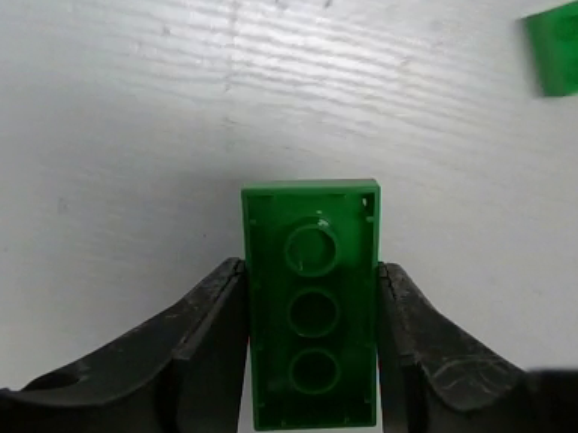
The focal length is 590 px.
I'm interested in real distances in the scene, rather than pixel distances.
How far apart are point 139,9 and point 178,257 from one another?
8.9cm

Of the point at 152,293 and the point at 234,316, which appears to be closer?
the point at 234,316

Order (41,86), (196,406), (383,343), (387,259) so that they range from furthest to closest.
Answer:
1. (387,259)
2. (41,86)
3. (383,343)
4. (196,406)

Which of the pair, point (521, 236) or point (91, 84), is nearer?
point (91, 84)

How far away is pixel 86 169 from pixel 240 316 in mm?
110

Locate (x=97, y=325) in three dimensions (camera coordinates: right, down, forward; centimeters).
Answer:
(-7.1, 4.1, 22.6)

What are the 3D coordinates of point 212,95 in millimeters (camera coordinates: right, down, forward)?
(-27, -43, 212)

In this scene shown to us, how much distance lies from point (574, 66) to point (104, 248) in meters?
0.18

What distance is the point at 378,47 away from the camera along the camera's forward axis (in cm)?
21.2

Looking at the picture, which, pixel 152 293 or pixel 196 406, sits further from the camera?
pixel 152 293

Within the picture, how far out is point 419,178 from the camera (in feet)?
0.73

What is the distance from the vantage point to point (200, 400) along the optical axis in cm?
9.6

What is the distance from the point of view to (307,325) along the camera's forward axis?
0.14m

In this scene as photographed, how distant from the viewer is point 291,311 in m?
0.14

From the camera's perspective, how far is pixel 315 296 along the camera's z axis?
0.467 feet

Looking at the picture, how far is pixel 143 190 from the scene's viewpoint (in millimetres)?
217

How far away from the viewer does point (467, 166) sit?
8.77 inches

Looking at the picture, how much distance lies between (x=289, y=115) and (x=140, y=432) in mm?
160

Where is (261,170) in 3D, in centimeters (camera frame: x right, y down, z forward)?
(-1.0, -1.7, 21.8)

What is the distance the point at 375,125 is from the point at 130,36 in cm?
9.2

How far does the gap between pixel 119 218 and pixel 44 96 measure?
1.92 inches

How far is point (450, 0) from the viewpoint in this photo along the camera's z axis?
0.689 ft

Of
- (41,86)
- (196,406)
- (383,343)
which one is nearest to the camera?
(196,406)
